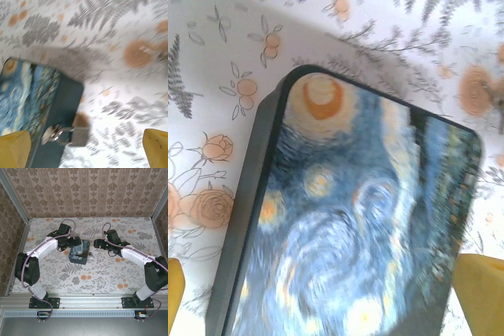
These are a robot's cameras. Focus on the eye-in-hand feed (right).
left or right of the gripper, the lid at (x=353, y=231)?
Right.
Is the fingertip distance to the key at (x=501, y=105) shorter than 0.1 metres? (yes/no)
No.
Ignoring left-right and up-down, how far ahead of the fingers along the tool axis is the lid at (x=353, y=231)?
Approx. 37 millimetres.
